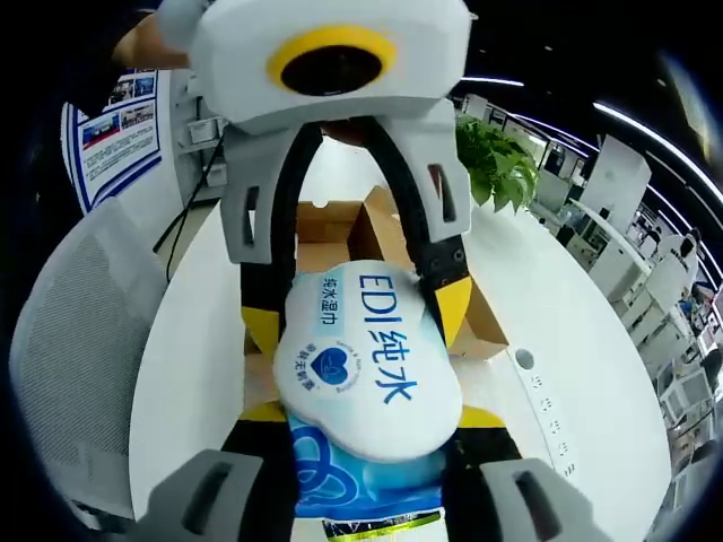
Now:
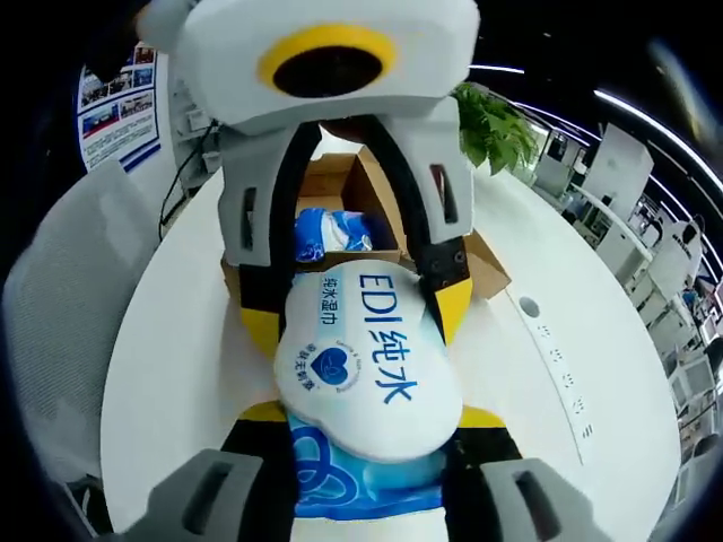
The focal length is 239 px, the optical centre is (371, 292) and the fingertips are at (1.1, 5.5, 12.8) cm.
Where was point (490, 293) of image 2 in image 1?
[490, 354]
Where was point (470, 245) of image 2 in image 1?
[470, 310]
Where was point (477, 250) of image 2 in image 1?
[477, 315]
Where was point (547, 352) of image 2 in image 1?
[538, 402]
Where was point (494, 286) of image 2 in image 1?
[492, 351]
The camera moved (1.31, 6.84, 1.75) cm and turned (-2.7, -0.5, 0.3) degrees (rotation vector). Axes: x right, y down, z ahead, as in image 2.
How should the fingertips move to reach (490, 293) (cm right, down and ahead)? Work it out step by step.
Same point in image 1: (490, 354)
Lens distortion: too large to triangulate
Depth by eye ~ 26.6 cm
Right of the camera ~ 14.6 cm
Down from the camera ~ 0.1 cm
Offset = (right, down, depth) - fingertips = (14.6, 0.1, 26.6) - (1.1, 5.5, 12.8) = (13.5, -5.4, 13.8) cm
Between the fingers? no
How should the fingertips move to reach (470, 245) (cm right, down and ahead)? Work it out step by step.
Same point in image 1: (470, 310)
Lens distortion: too large to triangulate
Depth by eye ~ 32.3 cm
Right of the camera ~ 14.5 cm
Down from the camera ~ -6.8 cm
Offset = (right, down, depth) - fingertips = (14.5, -6.8, 32.3) - (1.1, 5.5, 12.8) = (13.4, -12.3, 19.5) cm
Between the fingers? no
